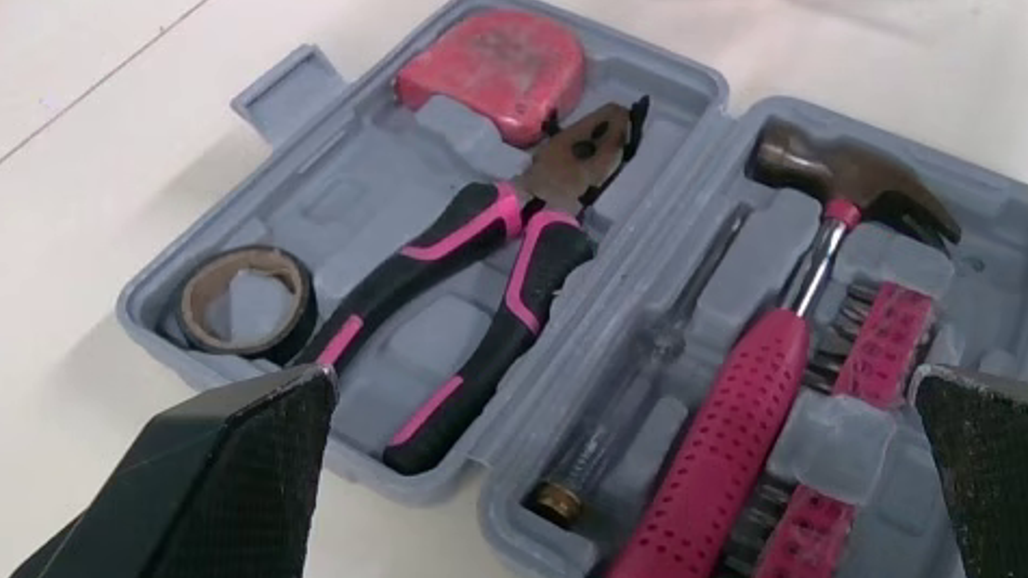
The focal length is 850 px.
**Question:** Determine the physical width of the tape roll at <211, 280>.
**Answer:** 4.3 cm

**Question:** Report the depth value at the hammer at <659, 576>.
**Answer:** 20.8 cm

